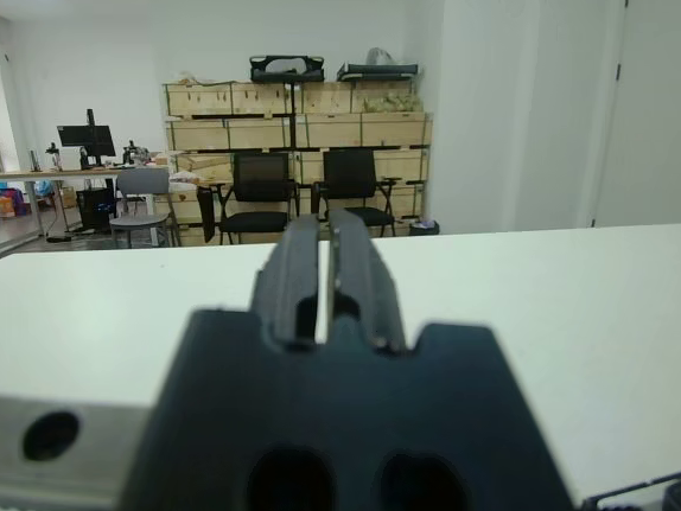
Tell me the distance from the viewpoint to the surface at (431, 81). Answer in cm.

288.5cm or so.

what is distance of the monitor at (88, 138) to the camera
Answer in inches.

The monitor at (88, 138) sits about 122.4in away.

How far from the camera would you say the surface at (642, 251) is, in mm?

Estimated at 626mm.

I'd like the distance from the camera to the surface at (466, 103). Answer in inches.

I'd say 106.5in.

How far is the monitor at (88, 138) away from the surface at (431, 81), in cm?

That's roughly 310.8cm.

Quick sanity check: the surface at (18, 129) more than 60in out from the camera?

yes

